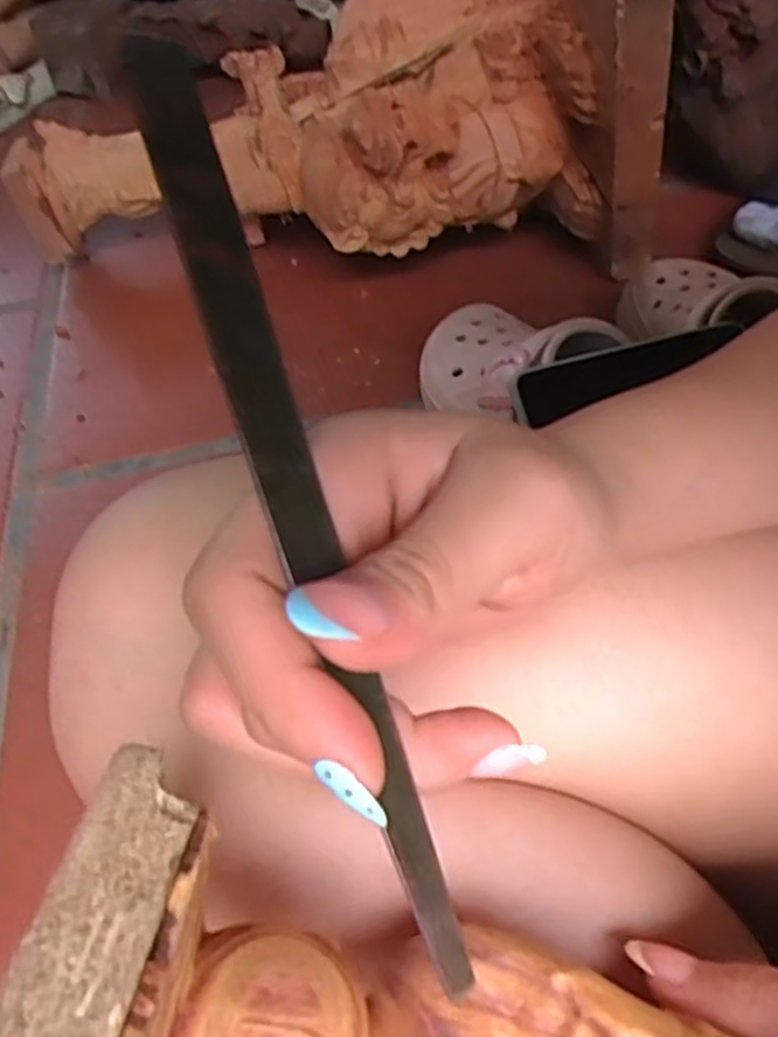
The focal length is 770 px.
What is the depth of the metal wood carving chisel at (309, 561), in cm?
14.4
